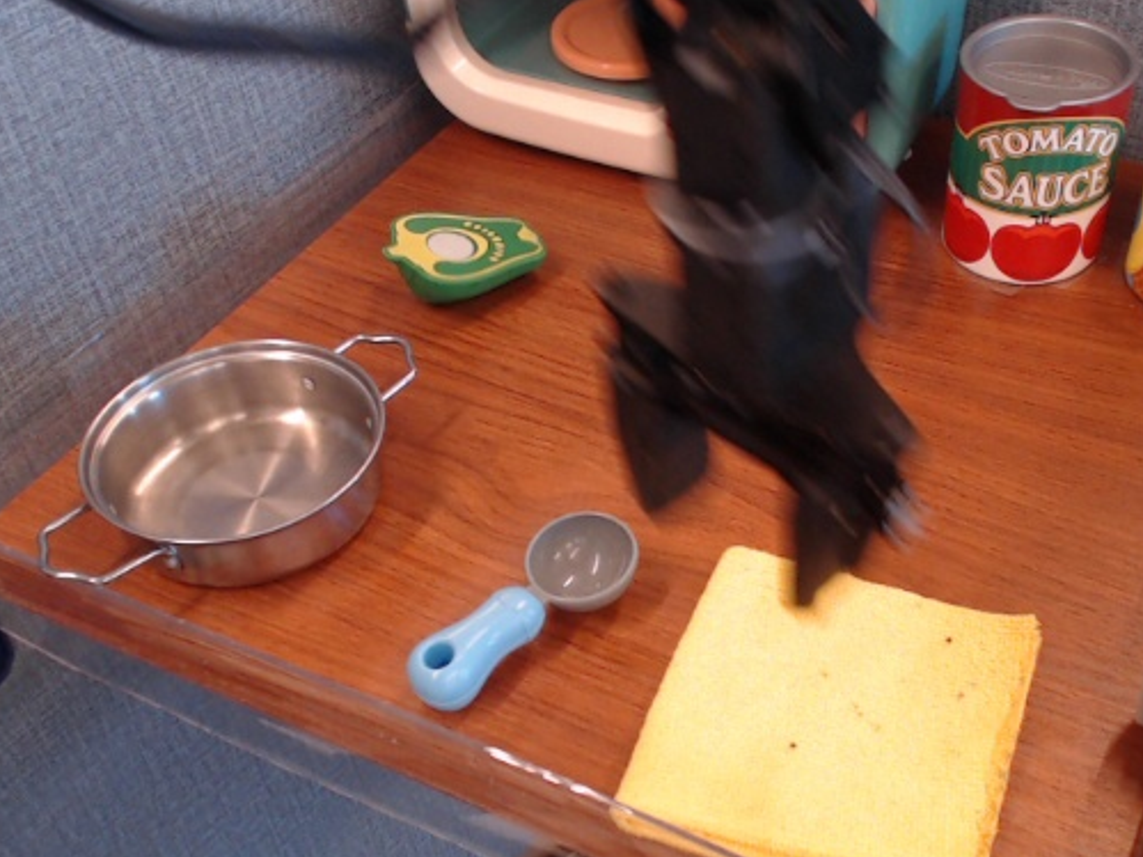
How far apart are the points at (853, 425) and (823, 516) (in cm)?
2.4
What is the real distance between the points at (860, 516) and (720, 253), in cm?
7.5
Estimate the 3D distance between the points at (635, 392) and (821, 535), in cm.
6.5
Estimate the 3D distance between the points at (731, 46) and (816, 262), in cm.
5.3
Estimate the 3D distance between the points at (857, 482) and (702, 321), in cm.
5.3
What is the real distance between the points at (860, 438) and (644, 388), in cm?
7.0
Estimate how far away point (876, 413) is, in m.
0.32
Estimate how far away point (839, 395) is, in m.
0.33
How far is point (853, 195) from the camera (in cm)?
31.6
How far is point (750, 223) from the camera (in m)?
0.30
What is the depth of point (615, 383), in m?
0.37
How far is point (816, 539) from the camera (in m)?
0.34
